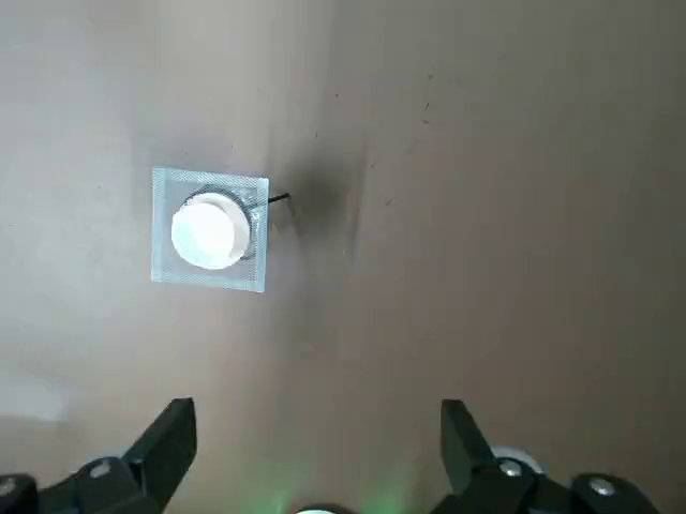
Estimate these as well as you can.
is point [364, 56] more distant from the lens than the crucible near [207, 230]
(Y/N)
Y

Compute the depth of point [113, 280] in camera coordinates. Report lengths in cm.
approximately 60.3 cm

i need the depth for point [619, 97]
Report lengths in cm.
approximately 52.6 cm

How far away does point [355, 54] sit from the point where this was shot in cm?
approximately 52.8 cm

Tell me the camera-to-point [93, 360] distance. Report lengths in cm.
approximately 63.0 cm

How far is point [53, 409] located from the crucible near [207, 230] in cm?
approximately 46.9 cm

